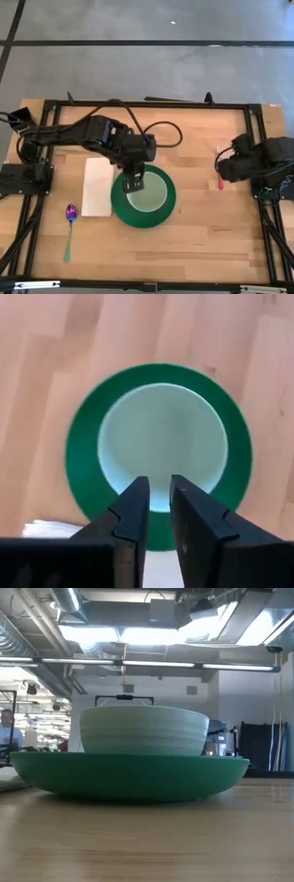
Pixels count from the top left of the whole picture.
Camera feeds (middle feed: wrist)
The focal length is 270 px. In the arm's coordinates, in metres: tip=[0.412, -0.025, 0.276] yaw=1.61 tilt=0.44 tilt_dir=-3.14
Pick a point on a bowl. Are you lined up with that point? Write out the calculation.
Bowl: pixel (162, 449)
Spot straight below the gripper: (140, 473)
Gap right in the image ≈ 0.031 m
Gap up in the image ≈ 0.034 m
Image right, in the arm's axes = (cos(yaw), sin(yaw)) = (cos(1.61), sin(1.61)) = (-0.039, 0.999)
Image up, in the arm's axes = (-sin(yaw), cos(yaw)) = (-0.999, -0.039)
Move = gap right * image right + gap up * image up = 0.031 * (-0.039, 0.999) + 0.034 * (-0.999, -0.039) = (-0.035, 0.030) m
Target = tip + move = (0.412, -0.025) + (-0.035, 0.030) = (0.377, 0.005) m
Length of the move = sqrt((-0.035)^2 + 0.030^2) = 0.046 m
Lined up (within 0.02 m)? 0.046 >= 0.02, so no
